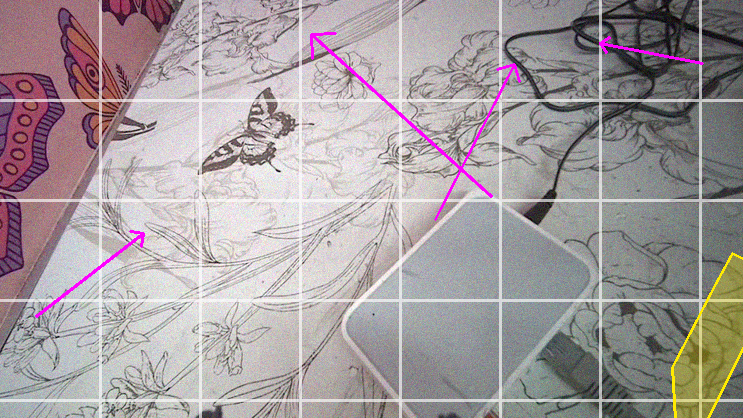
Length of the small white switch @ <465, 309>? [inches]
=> About 4.0 inches
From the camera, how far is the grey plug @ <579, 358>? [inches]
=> About 6.7 inches
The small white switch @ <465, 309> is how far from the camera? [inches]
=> About 7.2 inches
